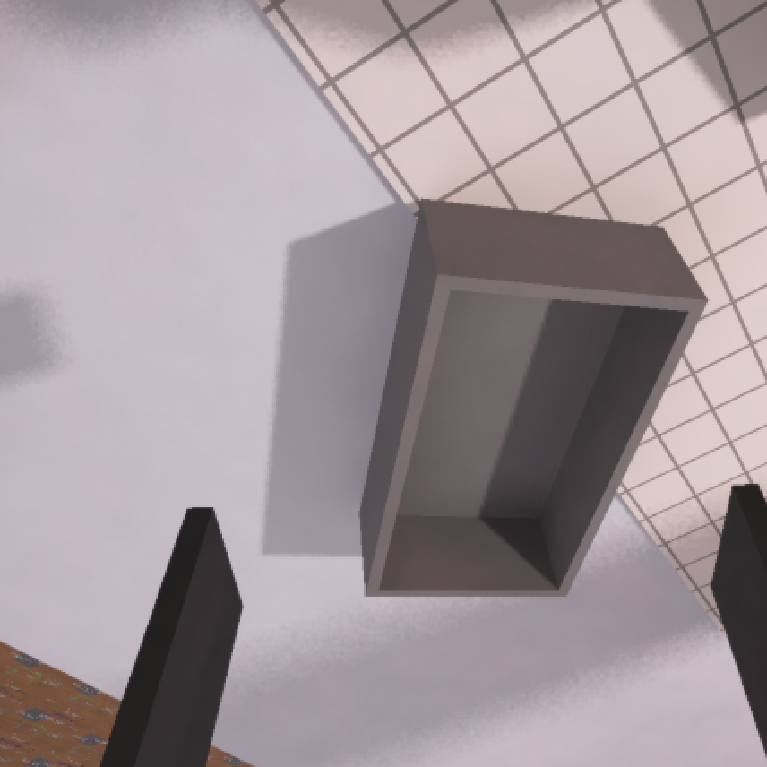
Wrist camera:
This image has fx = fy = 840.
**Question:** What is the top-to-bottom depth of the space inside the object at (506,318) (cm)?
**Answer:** 3.4cm

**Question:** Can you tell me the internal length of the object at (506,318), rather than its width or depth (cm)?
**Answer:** 12.7cm

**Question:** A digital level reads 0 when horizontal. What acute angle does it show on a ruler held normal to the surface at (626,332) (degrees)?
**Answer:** 1°

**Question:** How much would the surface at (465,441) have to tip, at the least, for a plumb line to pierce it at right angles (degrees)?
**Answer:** 0°

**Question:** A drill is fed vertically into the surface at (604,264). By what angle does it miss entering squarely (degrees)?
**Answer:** 90°

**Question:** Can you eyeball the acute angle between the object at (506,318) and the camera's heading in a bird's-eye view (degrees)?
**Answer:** 13°

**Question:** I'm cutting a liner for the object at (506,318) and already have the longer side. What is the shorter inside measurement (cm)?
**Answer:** 6.6cm

